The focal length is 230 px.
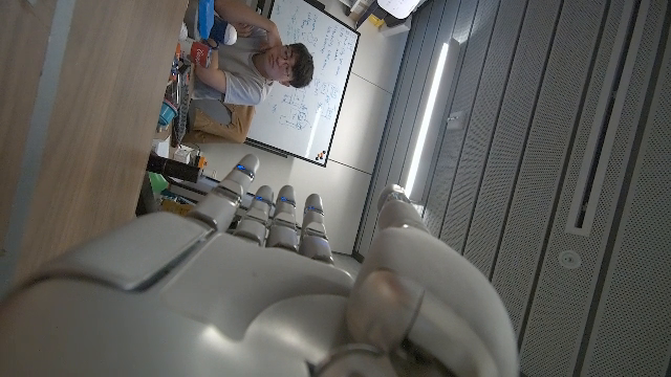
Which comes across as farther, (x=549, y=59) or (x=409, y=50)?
(x=409, y=50)

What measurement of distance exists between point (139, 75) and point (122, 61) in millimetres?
52

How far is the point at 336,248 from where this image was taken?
2543 mm

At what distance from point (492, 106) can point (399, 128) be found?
91.8 centimetres

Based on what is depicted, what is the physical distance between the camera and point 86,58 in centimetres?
22.5

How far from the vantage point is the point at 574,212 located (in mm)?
1038

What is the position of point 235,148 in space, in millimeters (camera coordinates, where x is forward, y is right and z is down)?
(2089, -860, -382)

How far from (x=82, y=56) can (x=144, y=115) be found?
16.7cm

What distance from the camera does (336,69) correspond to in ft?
6.80

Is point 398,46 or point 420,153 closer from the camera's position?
point 420,153

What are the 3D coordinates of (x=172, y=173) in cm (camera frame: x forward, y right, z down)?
(49.5, -33.8, -4.1)

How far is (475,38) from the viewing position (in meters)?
1.74

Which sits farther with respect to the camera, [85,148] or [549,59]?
[549,59]

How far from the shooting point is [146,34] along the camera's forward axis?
32.0 centimetres

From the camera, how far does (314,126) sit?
6.756 ft

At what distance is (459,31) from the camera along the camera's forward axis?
74.67 inches

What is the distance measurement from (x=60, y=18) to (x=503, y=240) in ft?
5.33

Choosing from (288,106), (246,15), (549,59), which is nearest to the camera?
(246,15)

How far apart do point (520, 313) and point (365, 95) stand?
2083 mm

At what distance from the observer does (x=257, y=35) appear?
1.19 meters

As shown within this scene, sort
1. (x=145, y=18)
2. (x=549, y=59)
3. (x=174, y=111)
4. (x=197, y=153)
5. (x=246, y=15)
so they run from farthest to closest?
(x=197, y=153), (x=549, y=59), (x=246, y=15), (x=174, y=111), (x=145, y=18)

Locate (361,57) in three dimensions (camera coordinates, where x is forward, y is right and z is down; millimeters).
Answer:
(2400, 312, -1310)

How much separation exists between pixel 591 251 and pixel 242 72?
1742 mm
